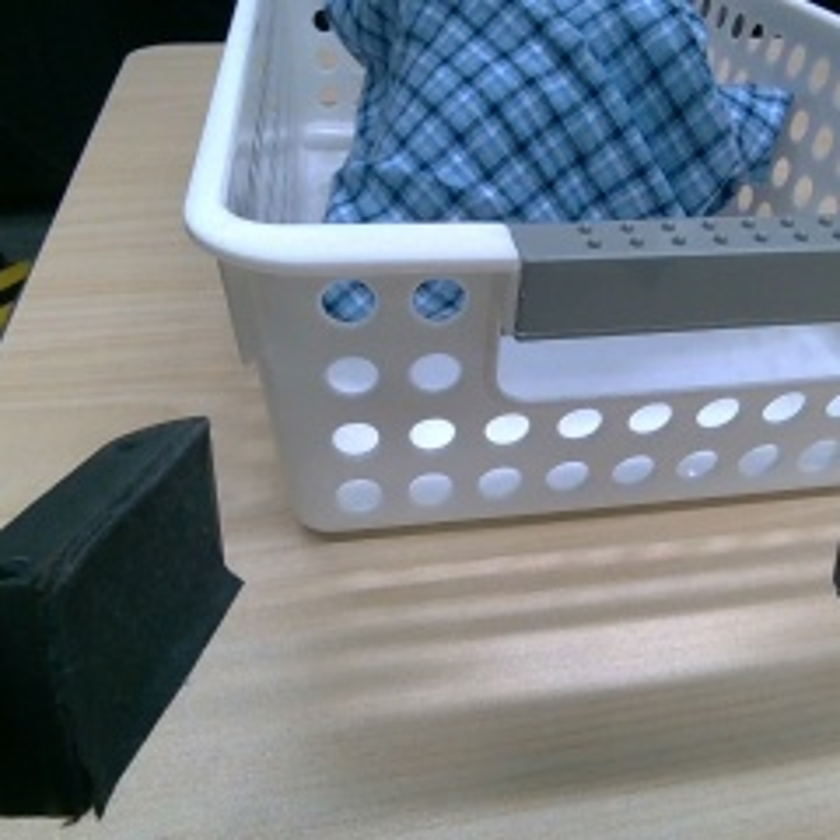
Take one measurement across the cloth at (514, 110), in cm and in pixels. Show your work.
Actual size ≈ 13.1 cm
Opposite edges: (358, 110), (785, 110)
Size in pixels = 785 - 358 = 427 px
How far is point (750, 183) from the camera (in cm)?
25.8
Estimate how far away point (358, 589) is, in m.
0.152
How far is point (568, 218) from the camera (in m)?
0.188
